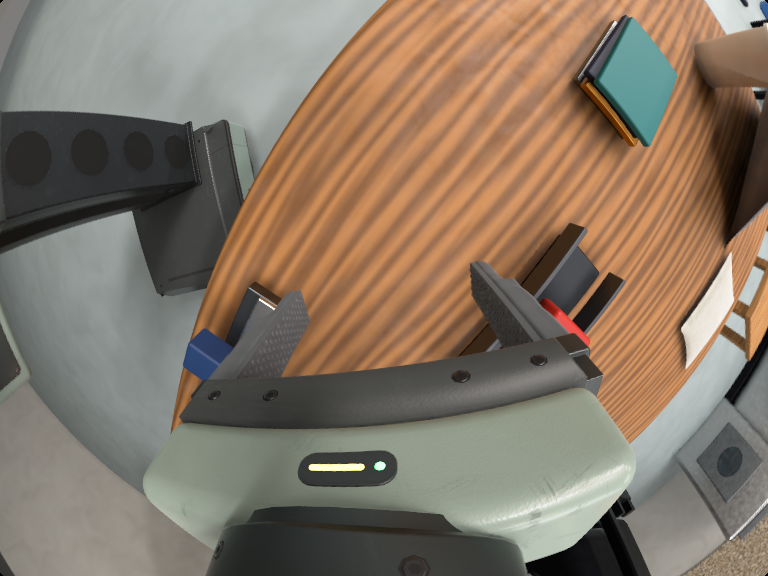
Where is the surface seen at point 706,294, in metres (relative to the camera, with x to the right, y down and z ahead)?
(0.609, 0.012, 0.295)

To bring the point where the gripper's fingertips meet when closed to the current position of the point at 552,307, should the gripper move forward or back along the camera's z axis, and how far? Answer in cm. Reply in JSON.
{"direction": "forward", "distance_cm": 5.6}

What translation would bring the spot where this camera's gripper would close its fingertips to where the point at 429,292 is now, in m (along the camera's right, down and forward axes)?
(0.048, 0.001, 0.128)

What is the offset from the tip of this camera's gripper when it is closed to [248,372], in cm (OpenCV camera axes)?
(-5.8, 3.2, -7.8)

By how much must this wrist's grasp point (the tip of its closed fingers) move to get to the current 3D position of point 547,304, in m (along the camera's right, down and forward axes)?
(0.158, 0.013, 0.064)

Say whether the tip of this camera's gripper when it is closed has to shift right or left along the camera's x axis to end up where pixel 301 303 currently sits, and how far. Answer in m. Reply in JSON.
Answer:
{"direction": "left", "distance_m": 0.056}

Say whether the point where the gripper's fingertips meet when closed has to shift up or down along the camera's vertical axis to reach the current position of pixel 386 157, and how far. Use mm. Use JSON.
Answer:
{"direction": "up", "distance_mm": 131}

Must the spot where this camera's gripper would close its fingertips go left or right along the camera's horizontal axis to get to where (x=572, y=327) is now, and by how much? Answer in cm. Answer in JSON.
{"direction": "right", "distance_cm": 18.1}

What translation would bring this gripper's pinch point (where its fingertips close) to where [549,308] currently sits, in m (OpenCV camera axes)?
(0.157, 0.016, 0.058)

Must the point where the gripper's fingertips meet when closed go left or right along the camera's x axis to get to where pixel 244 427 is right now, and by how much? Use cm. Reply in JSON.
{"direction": "left", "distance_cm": 3.7}

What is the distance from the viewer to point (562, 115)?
23.6 centimetres

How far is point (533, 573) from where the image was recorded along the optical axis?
692 mm

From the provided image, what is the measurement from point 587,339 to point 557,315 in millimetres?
57

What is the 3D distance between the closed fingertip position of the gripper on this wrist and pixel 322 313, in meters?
0.159

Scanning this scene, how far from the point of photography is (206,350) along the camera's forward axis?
264mm

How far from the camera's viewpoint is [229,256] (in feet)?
0.986

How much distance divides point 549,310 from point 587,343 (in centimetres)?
6.4

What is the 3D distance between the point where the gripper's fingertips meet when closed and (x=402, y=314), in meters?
0.142

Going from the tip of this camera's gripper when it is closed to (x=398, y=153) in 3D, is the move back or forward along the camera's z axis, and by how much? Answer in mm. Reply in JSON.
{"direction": "forward", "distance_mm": 76}
